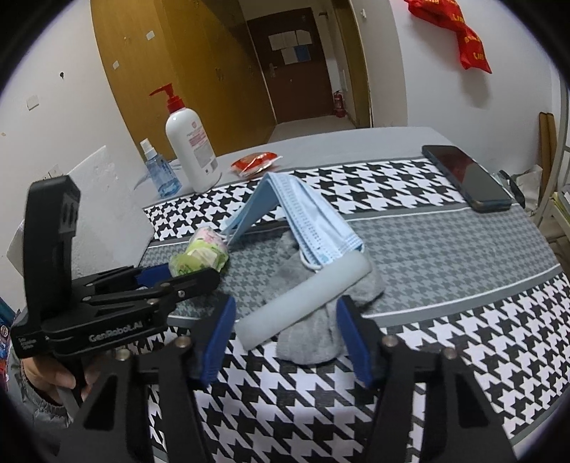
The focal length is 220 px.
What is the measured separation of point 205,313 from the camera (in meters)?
0.176

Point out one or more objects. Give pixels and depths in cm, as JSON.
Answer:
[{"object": "grey sock", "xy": [313, 342], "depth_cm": 12.5}, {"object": "pale foam roll", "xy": [302, 303], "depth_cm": 14.5}, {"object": "phone", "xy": [466, 182], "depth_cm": 19.6}]

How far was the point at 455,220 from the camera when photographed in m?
0.177

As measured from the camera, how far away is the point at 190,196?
1.174 ft

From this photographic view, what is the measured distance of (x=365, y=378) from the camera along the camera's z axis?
6.4cm

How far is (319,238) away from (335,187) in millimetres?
120

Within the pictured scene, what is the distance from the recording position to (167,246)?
0.870 feet

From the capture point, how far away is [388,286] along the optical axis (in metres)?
0.153

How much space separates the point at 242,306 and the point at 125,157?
5.506 ft

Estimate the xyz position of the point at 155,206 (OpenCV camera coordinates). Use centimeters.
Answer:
(-26.2, -7.3, 38.0)

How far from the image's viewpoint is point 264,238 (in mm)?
228

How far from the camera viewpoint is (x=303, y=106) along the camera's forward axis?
3.177 m

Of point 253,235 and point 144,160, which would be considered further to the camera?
point 144,160

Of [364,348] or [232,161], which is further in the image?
[232,161]

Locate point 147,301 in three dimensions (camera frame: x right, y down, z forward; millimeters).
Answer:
(-80, 34, 105)

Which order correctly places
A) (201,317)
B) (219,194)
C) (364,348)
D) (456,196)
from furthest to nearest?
1. (219,194)
2. (456,196)
3. (201,317)
4. (364,348)

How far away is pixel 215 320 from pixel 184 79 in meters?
1.554

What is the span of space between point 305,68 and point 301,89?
0.387 metres
